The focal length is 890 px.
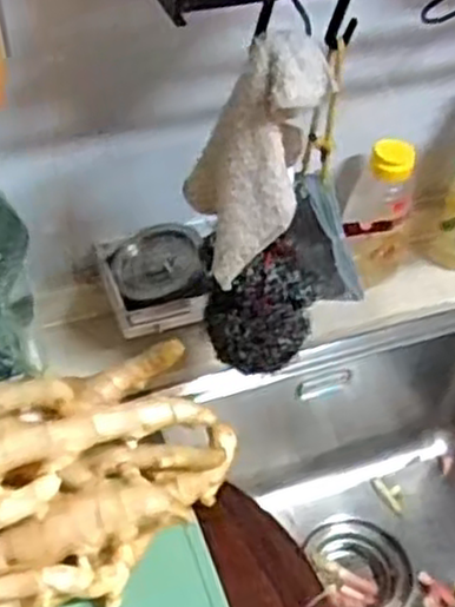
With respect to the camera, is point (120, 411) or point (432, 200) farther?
point (432, 200)

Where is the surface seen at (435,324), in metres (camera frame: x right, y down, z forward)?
(0.208, 0.021, 0.894)

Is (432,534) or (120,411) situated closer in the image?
(120,411)

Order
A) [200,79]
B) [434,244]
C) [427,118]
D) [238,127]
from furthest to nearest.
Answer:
[434,244] > [427,118] > [200,79] > [238,127]

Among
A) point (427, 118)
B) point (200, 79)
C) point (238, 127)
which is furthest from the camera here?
point (427, 118)

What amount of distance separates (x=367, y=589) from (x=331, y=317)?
0.279 m

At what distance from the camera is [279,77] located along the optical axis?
0.519 meters

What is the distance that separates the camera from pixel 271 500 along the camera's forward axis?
0.961m

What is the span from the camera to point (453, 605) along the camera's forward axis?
87.0cm

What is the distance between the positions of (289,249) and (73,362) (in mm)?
235

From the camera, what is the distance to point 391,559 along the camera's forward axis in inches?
36.13

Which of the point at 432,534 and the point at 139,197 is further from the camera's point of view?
the point at 432,534

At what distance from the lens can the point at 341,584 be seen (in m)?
0.881

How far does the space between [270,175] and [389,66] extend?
29.0 centimetres

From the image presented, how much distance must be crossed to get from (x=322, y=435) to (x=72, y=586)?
0.467 meters

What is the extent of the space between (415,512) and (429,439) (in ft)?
0.285

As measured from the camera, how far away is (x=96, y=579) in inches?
22.01

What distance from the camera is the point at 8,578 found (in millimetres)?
545

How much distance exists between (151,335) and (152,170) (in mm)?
150

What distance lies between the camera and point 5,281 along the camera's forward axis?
0.696m

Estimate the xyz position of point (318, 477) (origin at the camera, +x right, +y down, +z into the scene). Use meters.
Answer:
(0.101, 0.193, 0.988)

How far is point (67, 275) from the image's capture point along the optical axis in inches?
31.91

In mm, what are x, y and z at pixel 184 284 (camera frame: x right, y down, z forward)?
(-38, -17, 777)
